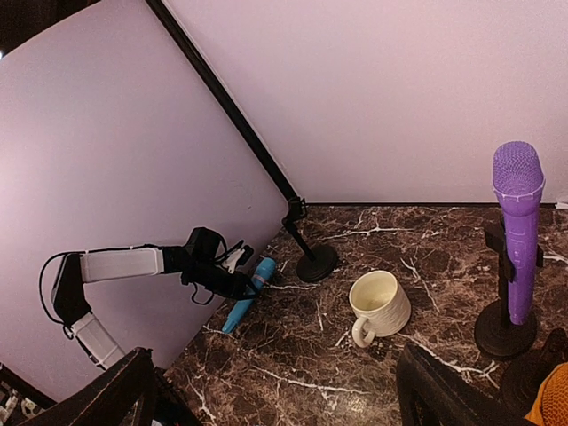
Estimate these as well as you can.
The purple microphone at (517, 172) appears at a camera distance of 7.1 inches.
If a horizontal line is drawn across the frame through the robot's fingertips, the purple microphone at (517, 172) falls above it.
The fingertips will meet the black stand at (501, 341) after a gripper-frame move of 13.5 inches to the right, 9.3 inches down and 6.6 inches forward.
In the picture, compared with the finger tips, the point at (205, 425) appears lower.
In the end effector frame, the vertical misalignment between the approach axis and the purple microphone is 1.5 inches up.
